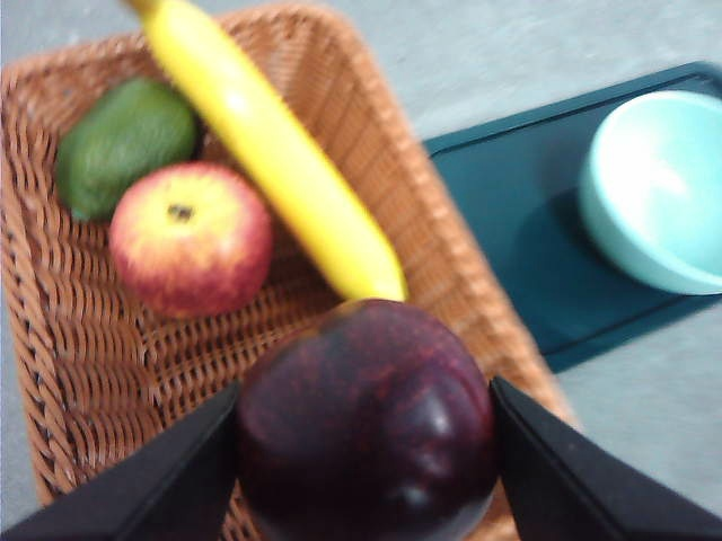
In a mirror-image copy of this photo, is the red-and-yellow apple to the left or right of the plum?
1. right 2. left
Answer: 1
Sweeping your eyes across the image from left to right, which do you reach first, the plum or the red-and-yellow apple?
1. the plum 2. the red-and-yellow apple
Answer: 2
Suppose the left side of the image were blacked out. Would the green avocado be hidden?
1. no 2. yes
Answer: 2
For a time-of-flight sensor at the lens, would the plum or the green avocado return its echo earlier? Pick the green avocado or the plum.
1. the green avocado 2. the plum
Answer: 2
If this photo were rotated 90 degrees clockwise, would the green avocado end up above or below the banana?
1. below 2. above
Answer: 2
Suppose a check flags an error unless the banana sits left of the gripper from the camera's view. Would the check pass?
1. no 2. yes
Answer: 2
